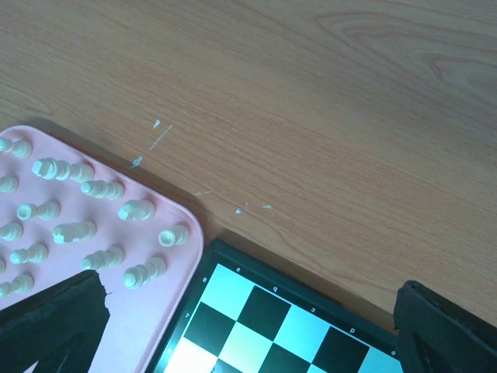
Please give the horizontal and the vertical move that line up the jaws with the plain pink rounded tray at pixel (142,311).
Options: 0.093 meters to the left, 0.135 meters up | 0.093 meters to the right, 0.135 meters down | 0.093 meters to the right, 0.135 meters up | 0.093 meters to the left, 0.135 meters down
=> 0.093 meters to the left, 0.135 meters down
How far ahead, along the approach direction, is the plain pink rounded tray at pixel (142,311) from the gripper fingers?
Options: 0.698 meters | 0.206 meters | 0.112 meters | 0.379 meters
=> 0.112 meters
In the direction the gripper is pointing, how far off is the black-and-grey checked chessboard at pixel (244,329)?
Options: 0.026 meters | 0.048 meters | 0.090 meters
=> 0.090 meters
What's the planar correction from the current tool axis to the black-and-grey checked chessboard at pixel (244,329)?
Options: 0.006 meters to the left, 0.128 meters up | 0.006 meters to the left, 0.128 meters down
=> 0.006 meters to the left, 0.128 meters down
